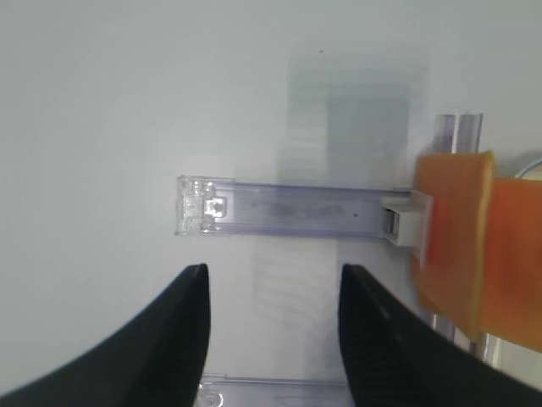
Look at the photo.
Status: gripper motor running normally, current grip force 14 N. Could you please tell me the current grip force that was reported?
It is 14 N.
Depth to the point @ (288, 209), please.
27.9cm.
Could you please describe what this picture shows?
It shows a close view of a pale, smooth surface with clear plastic strips lying on it, an orange object at the right, and two dark, blurry gripper fingers at the bottom.
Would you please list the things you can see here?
I can see clear plastic strips, an orange object, a small whitish block, a pale surface and two dark gripper fingers.
How far is the spot at pixel (68, 172) located from the point @ (288, 209)?
14.8cm.
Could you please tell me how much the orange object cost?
I'm sorry, but I can't tell its price from the photo.
How far is the spot at pixel (68, 172) from where the picture was taken?
27.7cm.
How far apart are the spot at pixel (359, 30) and the spot at pixel (239, 389) in real space, point to point?
25.5cm.
